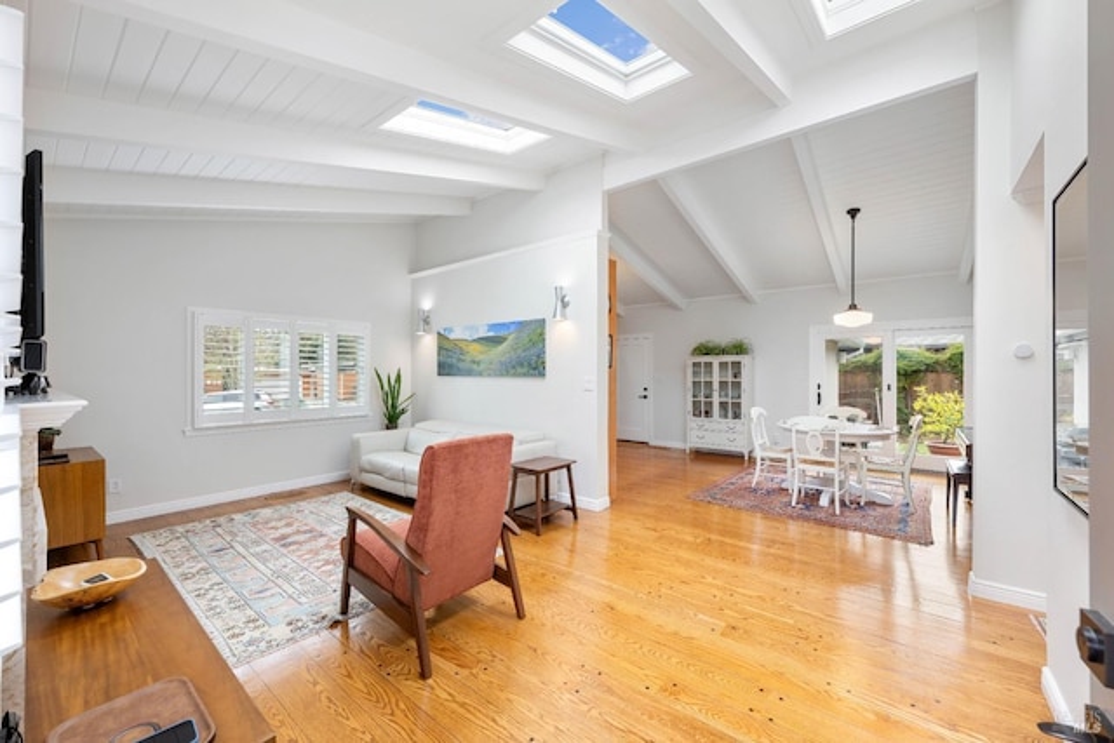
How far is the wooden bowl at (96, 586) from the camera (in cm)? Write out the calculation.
Endpoints: (31, 591), (146, 571)
Real size ≈ 40.0 cm
Apparent size = √((146 − 31)² + (591 − 571)²) = 117 px
Focal length ≈ 490 px
Depth = focal length × real size / apparent size = 490 × 40.0 / 117 = 167.5 cm
